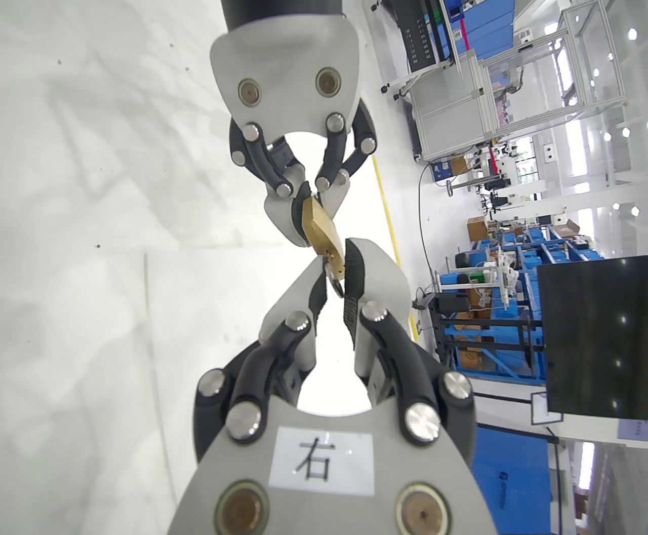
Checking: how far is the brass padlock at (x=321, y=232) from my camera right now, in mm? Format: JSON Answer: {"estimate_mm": 140}
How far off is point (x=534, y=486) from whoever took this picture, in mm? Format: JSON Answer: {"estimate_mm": 2121}
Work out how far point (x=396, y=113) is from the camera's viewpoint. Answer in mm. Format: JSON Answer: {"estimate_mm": 2766}
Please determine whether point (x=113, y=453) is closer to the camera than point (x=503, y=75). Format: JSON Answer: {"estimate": true}
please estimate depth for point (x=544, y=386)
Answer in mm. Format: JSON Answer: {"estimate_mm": 2394}
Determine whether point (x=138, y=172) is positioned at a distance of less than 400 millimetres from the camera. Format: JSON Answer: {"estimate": true}
